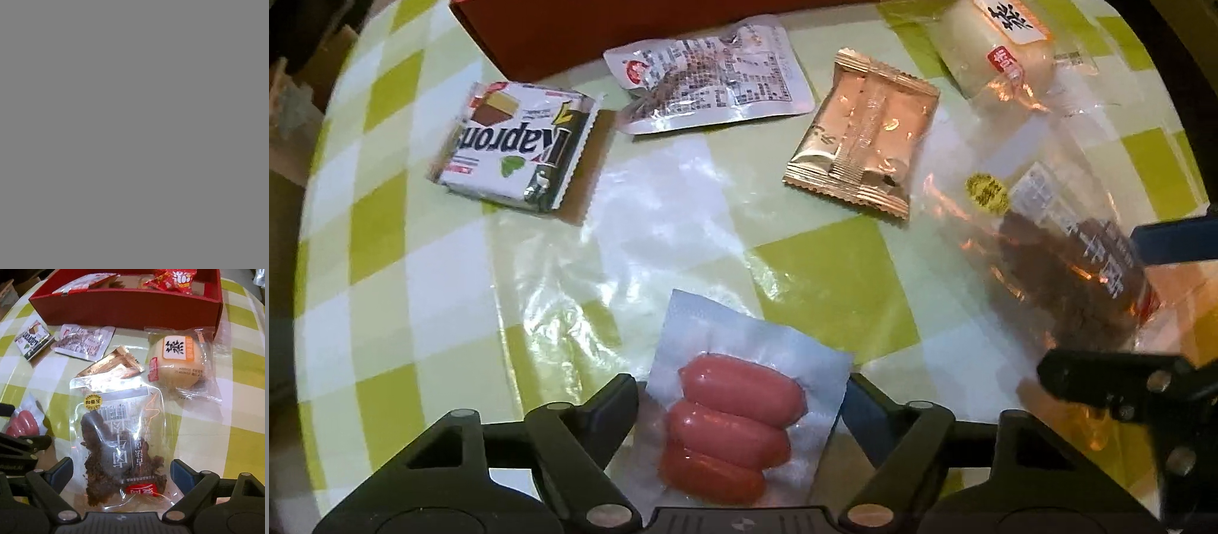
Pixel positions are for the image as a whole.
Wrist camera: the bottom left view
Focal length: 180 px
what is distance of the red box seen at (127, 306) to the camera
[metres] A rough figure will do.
0.21 metres
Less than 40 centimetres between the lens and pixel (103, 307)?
yes
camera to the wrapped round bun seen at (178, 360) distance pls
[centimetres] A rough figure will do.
17 centimetres
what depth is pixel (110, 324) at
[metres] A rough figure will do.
0.25 metres
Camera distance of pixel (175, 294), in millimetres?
172 millimetres
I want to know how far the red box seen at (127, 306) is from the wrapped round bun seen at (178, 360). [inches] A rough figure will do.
4 inches
